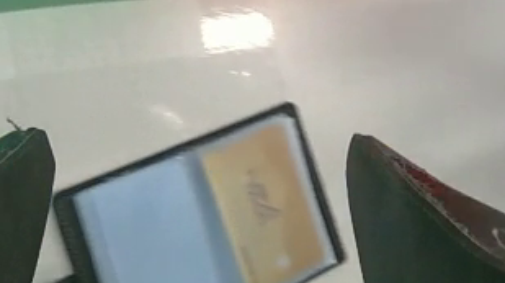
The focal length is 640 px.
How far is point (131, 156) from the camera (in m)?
0.341
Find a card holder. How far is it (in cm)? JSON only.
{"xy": [193, 236], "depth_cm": 34.4}
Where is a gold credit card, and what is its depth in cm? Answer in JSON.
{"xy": [265, 203], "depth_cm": 36.7}
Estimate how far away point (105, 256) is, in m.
0.320
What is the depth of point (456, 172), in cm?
45.8
